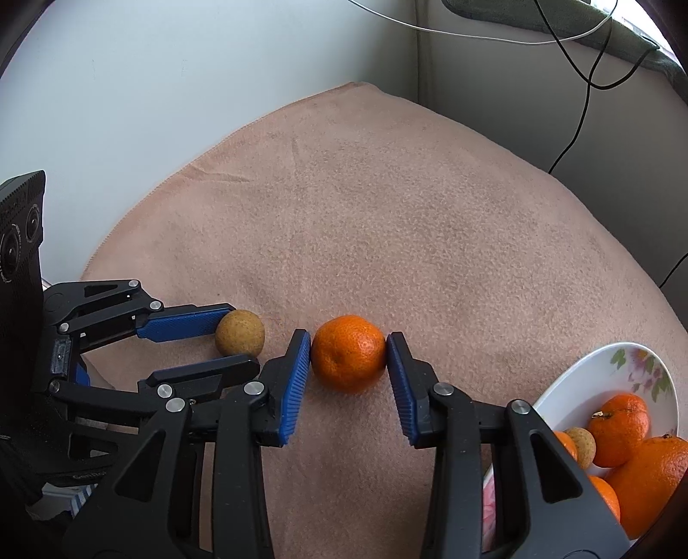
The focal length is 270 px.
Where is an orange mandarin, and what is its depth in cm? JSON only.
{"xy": [348, 354], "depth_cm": 10.6}
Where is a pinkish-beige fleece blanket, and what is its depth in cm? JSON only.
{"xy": [387, 224], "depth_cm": 16.9}
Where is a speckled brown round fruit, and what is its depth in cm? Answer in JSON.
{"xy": [240, 333], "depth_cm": 11.7}
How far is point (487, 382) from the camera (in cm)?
11.3
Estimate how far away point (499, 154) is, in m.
0.19
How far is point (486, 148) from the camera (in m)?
0.20
